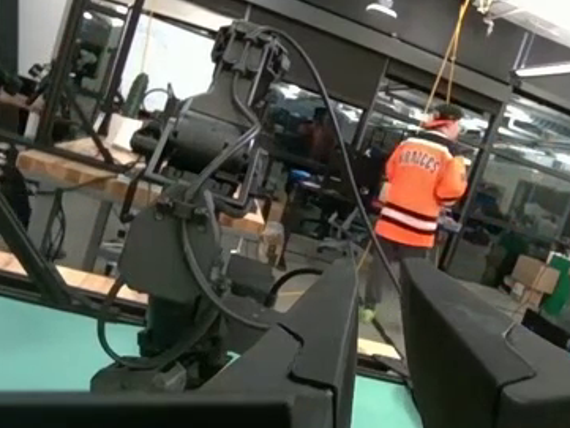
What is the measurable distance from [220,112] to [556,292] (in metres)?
3.669

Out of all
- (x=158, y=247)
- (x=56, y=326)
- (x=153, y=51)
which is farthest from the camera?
(x=153, y=51)

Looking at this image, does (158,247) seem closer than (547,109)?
Yes

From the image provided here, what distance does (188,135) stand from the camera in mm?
386

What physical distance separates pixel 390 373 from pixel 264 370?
727 millimetres

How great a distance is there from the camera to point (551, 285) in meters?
3.511

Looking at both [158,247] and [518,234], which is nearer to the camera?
[158,247]

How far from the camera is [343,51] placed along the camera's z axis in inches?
162.47

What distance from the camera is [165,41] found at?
3763 mm

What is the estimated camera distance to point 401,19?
13.485ft

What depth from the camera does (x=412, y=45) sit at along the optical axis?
4164 mm

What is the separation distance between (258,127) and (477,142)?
4.414m

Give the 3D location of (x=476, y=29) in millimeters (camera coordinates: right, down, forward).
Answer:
(1656, -1603, 4202)

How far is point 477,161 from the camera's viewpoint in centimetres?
447.5

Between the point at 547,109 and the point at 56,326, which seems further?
the point at 547,109

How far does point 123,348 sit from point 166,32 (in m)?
3.523

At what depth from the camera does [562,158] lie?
4.545m

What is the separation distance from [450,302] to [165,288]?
28.1cm

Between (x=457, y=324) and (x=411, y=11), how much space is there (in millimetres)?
4506

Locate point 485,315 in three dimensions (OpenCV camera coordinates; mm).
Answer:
(30, 15, 74)

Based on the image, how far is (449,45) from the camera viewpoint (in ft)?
13.730

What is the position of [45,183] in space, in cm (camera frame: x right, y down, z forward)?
(-72.0, -9.3, 162.7)

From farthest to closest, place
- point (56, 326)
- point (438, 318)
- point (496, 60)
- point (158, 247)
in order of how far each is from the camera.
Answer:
point (496, 60)
point (56, 326)
point (158, 247)
point (438, 318)
